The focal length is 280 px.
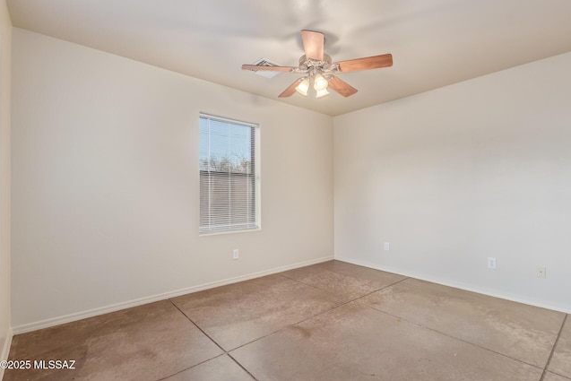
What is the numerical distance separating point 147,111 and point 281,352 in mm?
2616

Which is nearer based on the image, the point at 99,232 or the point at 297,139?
the point at 99,232

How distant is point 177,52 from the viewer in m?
2.69

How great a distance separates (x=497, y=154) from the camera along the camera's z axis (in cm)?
313

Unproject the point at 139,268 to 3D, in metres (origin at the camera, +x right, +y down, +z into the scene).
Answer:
(-1.50, 0.80, 2.85)

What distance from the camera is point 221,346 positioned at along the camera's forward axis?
2113 millimetres

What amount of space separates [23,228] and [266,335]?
7.20 ft

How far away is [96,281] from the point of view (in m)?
2.61

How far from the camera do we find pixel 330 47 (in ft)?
8.45

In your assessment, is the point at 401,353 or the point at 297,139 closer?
the point at 401,353

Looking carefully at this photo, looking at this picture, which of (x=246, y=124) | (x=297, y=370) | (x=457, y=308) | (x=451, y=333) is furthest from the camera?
(x=246, y=124)

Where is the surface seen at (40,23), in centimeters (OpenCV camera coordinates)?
(-197, -134, 223)

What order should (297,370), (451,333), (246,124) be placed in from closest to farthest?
(297,370) → (451,333) → (246,124)

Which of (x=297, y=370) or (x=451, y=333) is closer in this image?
(x=297, y=370)

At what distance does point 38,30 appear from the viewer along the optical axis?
2334 mm

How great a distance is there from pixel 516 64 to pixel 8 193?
4874mm

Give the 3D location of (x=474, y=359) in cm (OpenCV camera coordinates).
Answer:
(133, 118, 195)

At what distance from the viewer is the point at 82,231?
8.35 ft

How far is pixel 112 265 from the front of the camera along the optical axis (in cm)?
269

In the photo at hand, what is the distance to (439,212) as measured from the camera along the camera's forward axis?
3593 mm

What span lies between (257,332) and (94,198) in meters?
1.93

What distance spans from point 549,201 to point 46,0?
15.3 ft

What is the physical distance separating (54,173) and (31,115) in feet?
1.66
